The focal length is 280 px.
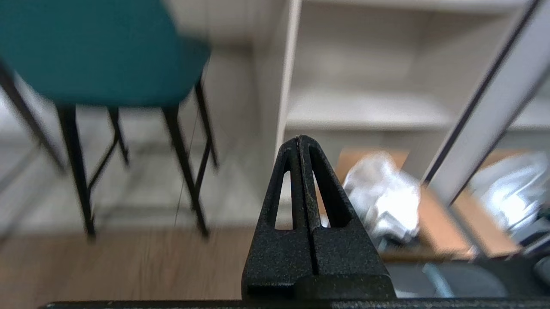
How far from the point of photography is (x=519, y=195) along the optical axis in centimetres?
95.0

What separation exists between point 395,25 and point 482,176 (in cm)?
60.0

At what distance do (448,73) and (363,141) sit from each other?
1.592ft

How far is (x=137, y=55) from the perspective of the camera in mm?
569

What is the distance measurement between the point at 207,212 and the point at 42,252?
21.76 inches

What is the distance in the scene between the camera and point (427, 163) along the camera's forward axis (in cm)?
101.2

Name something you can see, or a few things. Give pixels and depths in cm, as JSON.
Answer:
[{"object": "teal stool", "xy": [99, 51], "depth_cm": 55.0}]

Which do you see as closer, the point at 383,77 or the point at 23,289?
the point at 23,289

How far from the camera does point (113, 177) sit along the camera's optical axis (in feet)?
3.987

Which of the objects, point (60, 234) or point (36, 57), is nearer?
point (36, 57)

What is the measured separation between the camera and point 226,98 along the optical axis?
5.646ft

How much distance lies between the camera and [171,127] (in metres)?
0.756

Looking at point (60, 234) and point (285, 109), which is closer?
point (285, 109)

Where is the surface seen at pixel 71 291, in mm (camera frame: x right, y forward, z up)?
(-632, 849, -409)

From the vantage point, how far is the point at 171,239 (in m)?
1.010

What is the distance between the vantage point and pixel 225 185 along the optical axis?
4.050 feet

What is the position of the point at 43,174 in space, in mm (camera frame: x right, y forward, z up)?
(-1013, 1191, -69)

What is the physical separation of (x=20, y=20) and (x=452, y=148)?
1171 millimetres
